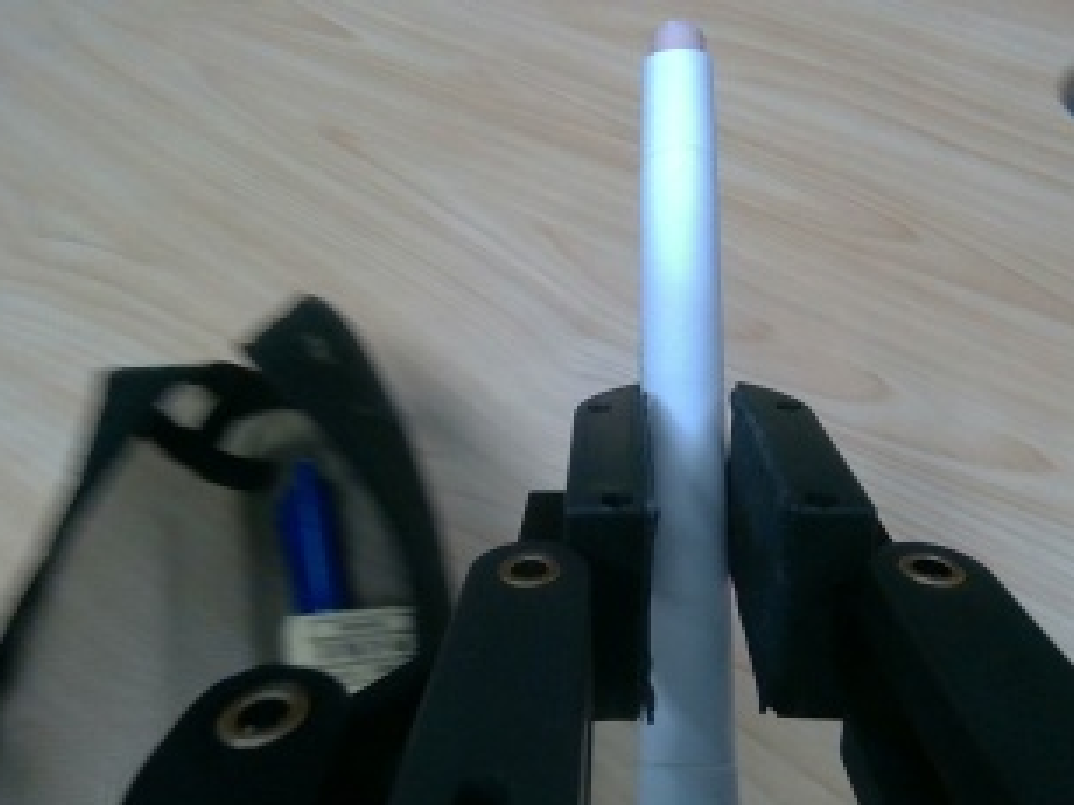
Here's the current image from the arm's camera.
* **required jaw opening for the blue pen at (306, 505):** 1.8 cm
* **nearer of the blue pen at (306, 505) and the slim white pen at (687, 757):** the slim white pen
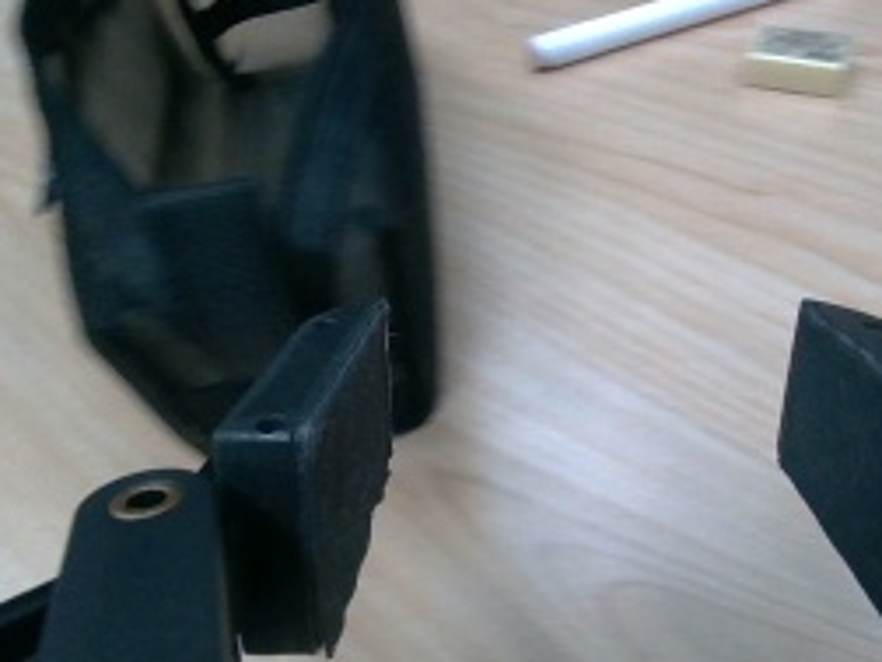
* **required jaw opening for the eraser at (799, 61):** 2.1 cm
